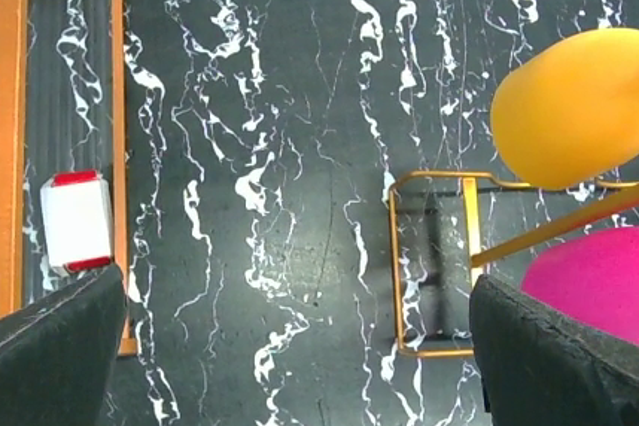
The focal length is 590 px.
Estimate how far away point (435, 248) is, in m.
0.529
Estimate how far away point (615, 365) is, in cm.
8.6
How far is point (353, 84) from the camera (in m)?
0.554
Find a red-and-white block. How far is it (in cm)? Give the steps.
Location: (75, 198)
Opposite edges: (45, 226), (110, 218)
Apparent span = √((110 − 45)² + (226 − 218)²) = 65 px
True span ≈ 5.2 cm
Depth = focal length × true span ÷ apparent span = 590 × 5.2 ÷ 65 = 47.2 cm
